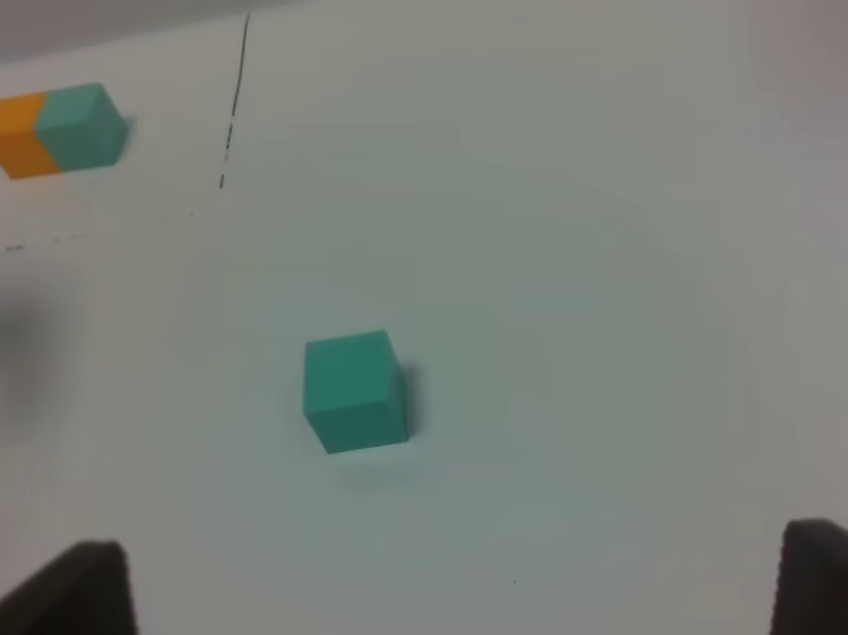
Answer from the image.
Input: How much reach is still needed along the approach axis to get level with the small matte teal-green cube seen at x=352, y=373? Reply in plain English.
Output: Measured along the approach axis, the fingertips are short of the small matte teal-green cube seen at x=352, y=373 by 27.4 centimetres.
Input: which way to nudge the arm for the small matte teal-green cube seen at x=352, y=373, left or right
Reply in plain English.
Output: To bring the tool in line with the small matte teal-green cube seen at x=352, y=373, nudge it left.
